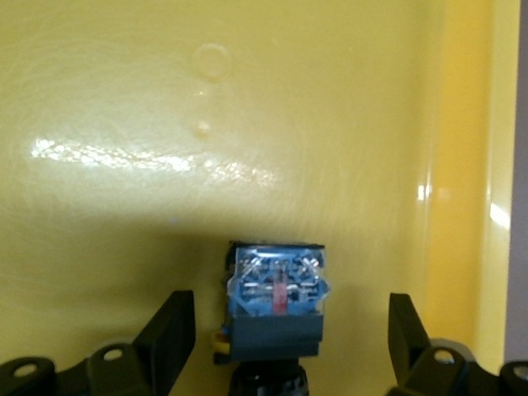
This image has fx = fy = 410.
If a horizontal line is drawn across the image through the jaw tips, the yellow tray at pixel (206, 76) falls above it.
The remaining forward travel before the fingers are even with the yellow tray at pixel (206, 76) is 0.8 in.
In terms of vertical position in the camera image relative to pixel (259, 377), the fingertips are further up.
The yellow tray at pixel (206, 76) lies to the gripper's left.
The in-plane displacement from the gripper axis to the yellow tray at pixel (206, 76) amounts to 1.5 in left and 3.7 in up.
